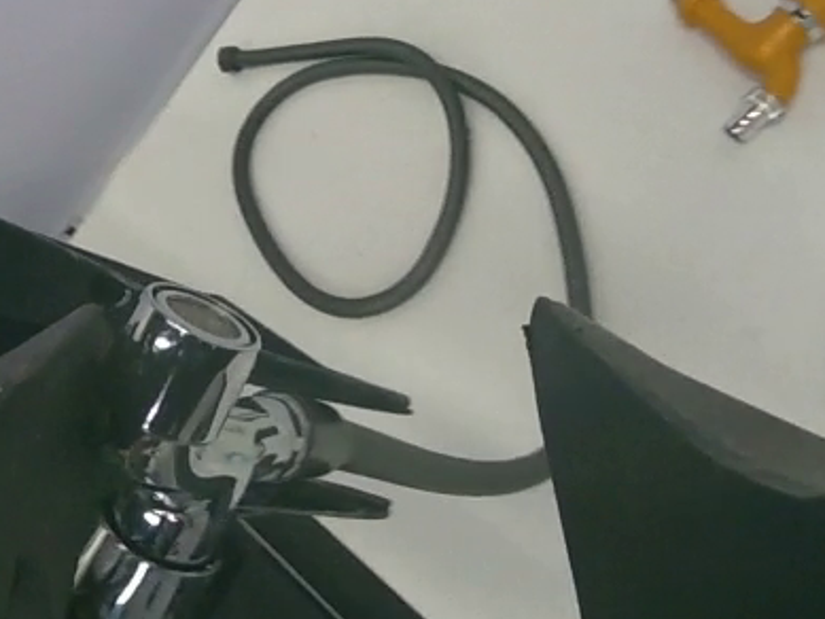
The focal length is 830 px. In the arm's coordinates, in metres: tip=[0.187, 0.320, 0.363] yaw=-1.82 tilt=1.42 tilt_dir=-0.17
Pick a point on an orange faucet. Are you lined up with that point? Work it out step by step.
Orange faucet: pixel (821, 3)
Where the gripper would land if it went straight down: (666, 556)
Error right in the picture ≈ 0.143 m
Error up in the picture ≈ 0.277 m
Picture right, in the arm's axes = (cos(yaw), sin(yaw)) = (cos(-1.82), sin(-1.82)) = (-0.247, -0.969)
Picture up, in the arm's axes = (-sin(yaw), cos(yaw)) = (0.969, -0.247)
Move = error right * picture right + error up * picture up = 0.143 * (-0.247, -0.969) + 0.277 * (0.969, -0.247) = (0.233, -0.207) m
Target = tip + move = (0.187, 0.320) + (0.233, -0.207) = (0.420, 0.113) m
Length of the move = sqrt(0.233^2 + (-0.207)^2) = 0.312 m
Lined up (within 0.02 m)? 0.312 >= 0.02, so no
